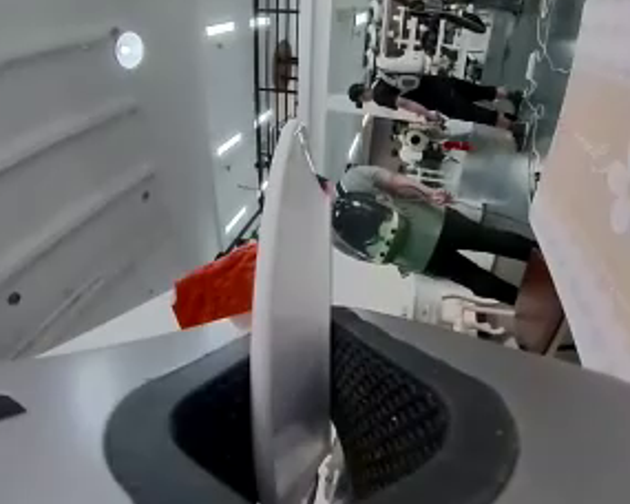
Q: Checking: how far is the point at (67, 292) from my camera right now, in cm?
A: approximately 516.5 centimetres
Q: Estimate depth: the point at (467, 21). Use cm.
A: approximately 254.7 centimetres
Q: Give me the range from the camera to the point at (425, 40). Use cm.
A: approximately 393.3 centimetres
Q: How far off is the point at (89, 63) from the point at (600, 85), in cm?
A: approximately 582.7 centimetres
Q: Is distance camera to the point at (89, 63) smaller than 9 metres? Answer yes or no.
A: yes
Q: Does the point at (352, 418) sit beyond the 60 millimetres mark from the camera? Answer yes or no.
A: yes
